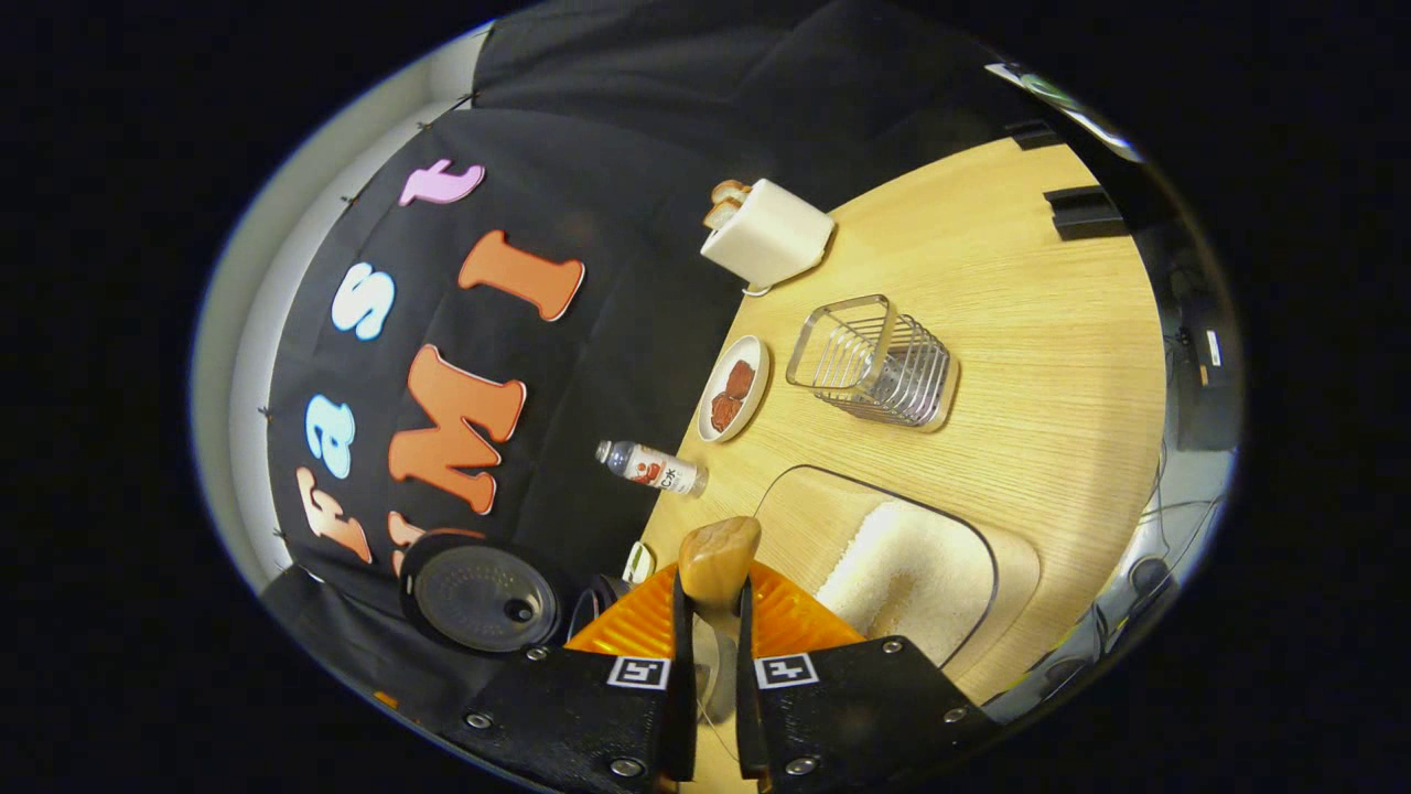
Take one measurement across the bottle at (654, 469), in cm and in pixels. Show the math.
Actual size ≈ 19.4 cm
Endpoints: (598, 449), (705, 487)
Size in pixels = √((705 - 598)² + (487 - 449)²) = 114 px
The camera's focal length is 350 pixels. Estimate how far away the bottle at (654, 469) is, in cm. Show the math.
Depth = focal length · actual size / size in pixels = 350 · 19.4 / 114 = 59.6 cm
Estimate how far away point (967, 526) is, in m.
0.179
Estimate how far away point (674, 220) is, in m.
0.762
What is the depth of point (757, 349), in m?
0.600
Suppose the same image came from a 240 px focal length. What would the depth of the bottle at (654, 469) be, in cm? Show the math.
Depth = focal length · actual size / size in pixels = 240 · 19.4 / 114 = 40.8 cm
